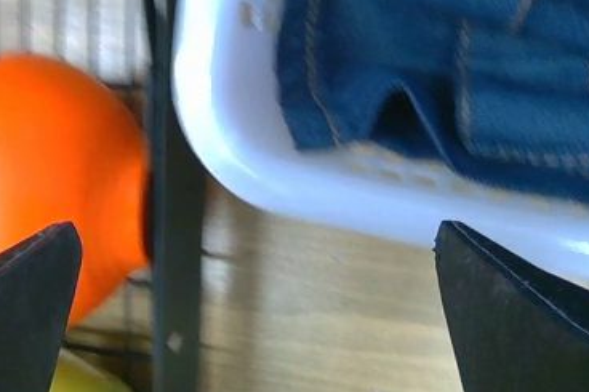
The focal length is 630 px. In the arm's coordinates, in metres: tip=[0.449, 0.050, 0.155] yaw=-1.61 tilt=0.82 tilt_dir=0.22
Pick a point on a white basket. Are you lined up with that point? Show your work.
White basket: pixel (368, 191)
Going straight down, the gripper lands at: (286, 215)
Offset right in the picture ≈ 0.023 m
Offset up in the picture ≈ 0.008 m
Picture right, in the arm's axes = (cos(yaw), sin(yaw)) = (cos(-1.61), sin(-1.61)) = (-0.039, -0.999)
Picture up, in the arm's axes = (-sin(yaw), cos(yaw)) = (0.999, -0.039)
Move = offset right · picture right + offset up · picture up = 0.023 · (-0.039, -0.999) + 0.008 · (0.999, -0.039) = (0.007, -0.023) m
Target = tip + move = (0.449, 0.050) + (0.007, -0.023) = (0.456, 0.027) m
Length of the move = √(0.007² + (-0.023)²) = 0.024 m
Lined up (within 0.02 m)? 0.024 ≥ 0.02, so no
